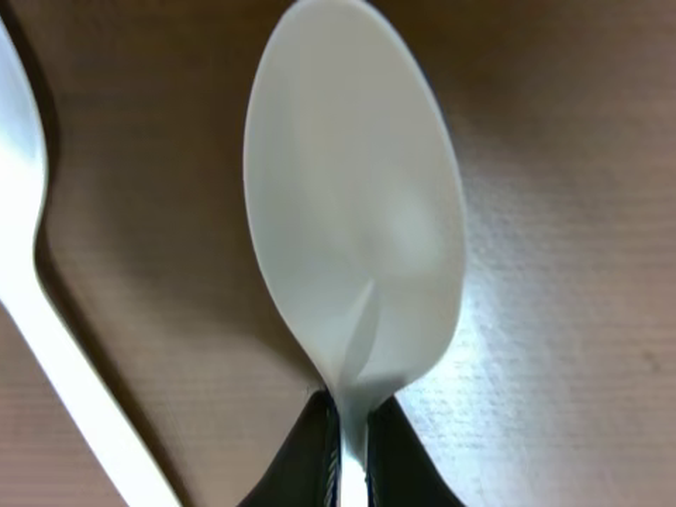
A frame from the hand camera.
What is the distance between pixel (x=469, y=235) and pixel (x=564, y=145), measured point to point, in centimetres? ~2.2 centimeters
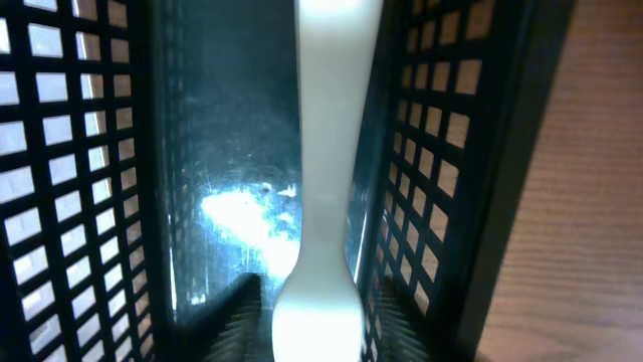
What is the distance between pixel (x=370, y=154) and pixel (x=564, y=197), measured point to point, in centimetres? ~9.8 centimeters
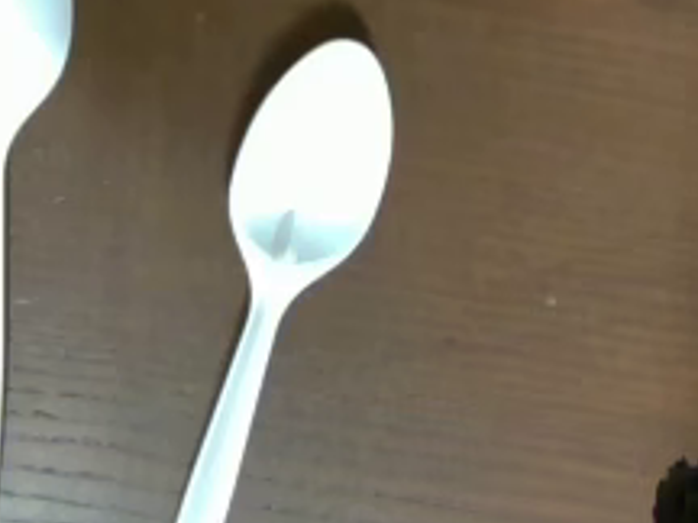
What is the distance between pixel (x=150, y=414) and pixel (x=402, y=363), measured point to point, in centimetres? ~6.7 centimeters
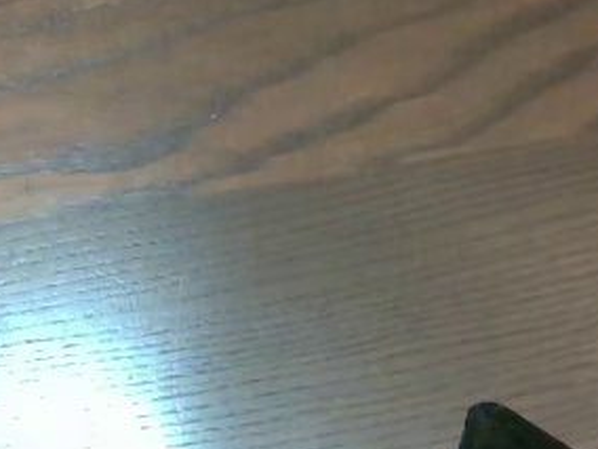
What is the distance between pixel (x=390, y=51) and pixel (x=323, y=420), measured point to point, in centimetres? ~14.0 centimeters
